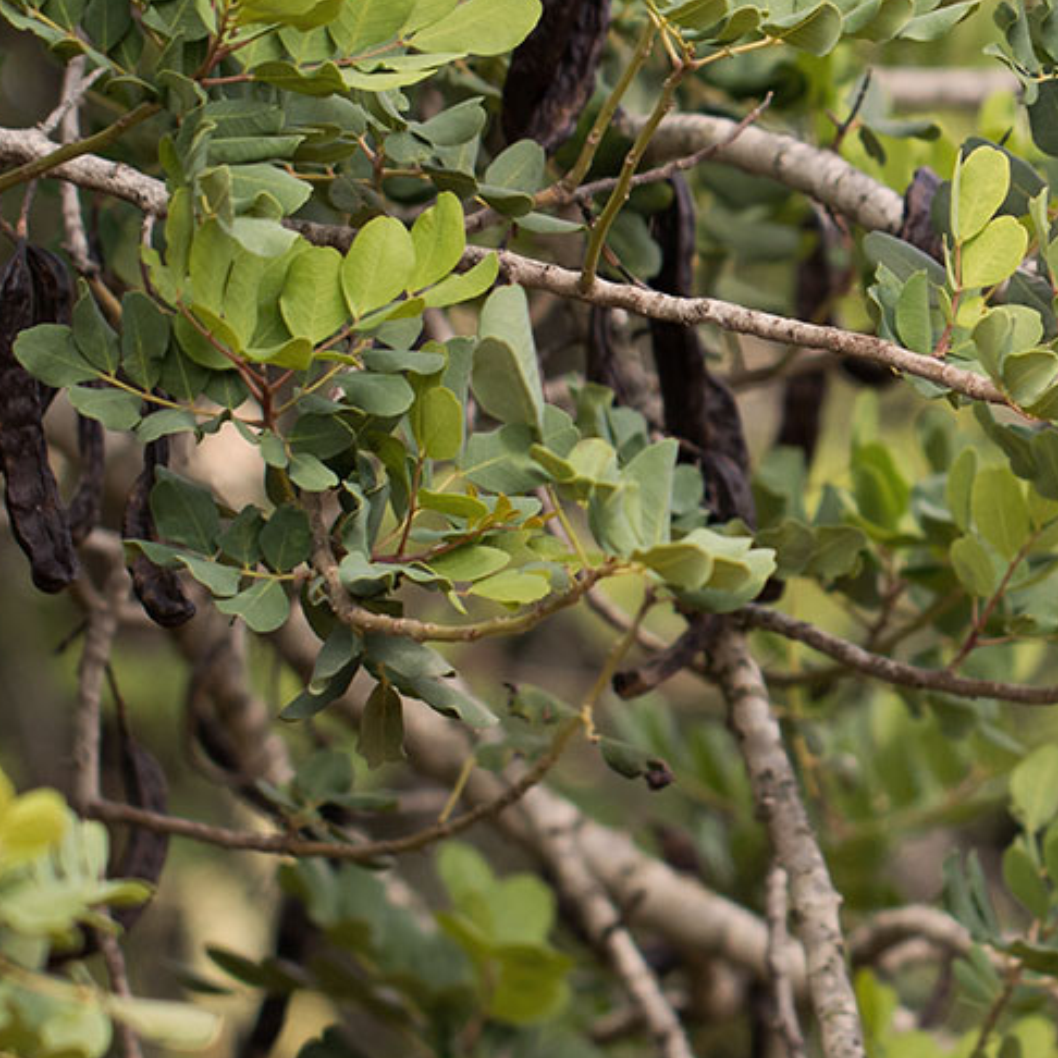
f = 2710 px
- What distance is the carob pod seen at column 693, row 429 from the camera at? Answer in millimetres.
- 1034 millimeters.
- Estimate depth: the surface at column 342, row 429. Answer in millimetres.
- 853 millimeters.
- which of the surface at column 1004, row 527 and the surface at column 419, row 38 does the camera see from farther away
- The surface at column 1004, row 527.
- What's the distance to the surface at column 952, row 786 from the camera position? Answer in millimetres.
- 1397 millimeters.
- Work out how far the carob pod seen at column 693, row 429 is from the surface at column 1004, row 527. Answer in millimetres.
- 131 millimeters.
